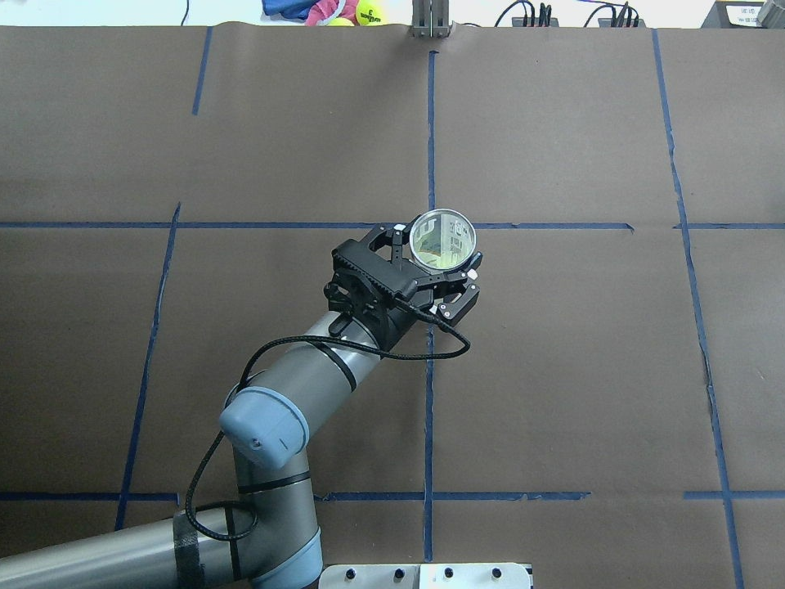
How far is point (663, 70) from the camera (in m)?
1.006
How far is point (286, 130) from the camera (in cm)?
95.9
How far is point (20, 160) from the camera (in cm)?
93.2
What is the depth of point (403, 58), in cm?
101.6
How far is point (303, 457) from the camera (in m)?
0.614
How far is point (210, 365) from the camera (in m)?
0.818
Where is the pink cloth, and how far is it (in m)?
(320, 12), 1.161 m
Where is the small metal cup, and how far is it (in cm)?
(773, 14), 107.7 cm
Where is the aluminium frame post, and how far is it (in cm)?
(430, 18), 99.2 cm
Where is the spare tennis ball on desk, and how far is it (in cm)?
(369, 14), 112.1 cm
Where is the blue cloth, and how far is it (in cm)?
(291, 11), 117.0 cm
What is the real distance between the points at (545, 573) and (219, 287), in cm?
60.4
